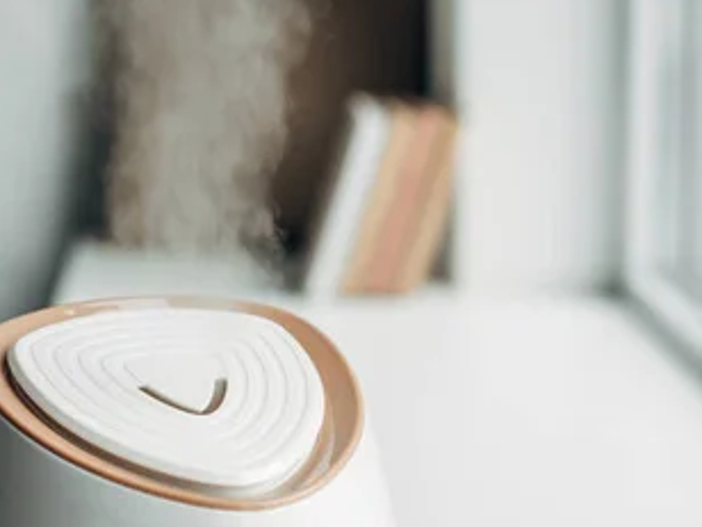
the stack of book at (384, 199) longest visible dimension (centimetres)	18
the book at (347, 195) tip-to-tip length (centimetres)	18
